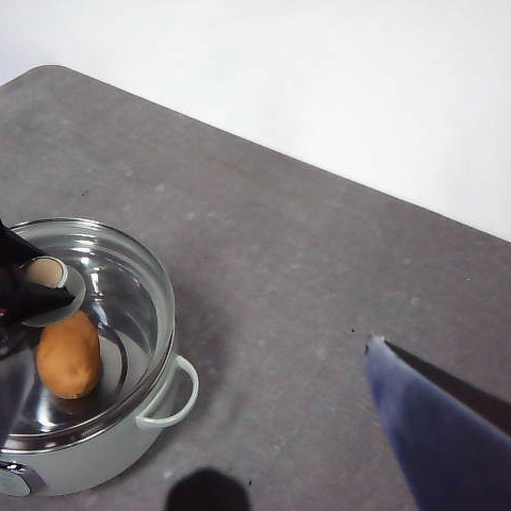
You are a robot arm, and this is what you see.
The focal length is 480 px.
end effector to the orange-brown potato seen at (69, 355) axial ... 29.2 cm
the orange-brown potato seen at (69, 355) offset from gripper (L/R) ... 12.8 cm to the left
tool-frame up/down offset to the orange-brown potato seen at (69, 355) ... 19.3 cm down
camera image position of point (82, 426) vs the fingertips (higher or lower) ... lower
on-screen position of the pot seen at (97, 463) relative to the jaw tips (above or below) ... below
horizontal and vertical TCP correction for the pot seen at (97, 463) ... 9.1 cm to the left, then 25.8 cm down
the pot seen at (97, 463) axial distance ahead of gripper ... 21.8 cm
